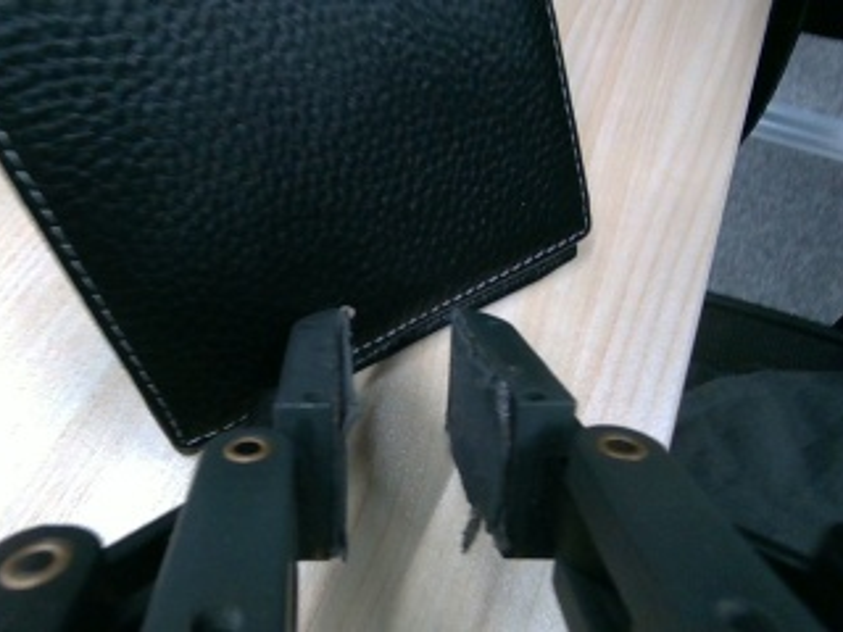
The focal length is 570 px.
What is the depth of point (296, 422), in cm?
7.1
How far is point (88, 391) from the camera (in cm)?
12.4
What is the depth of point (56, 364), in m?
0.127
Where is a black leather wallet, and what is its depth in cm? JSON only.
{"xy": [280, 159], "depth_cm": 10.6}
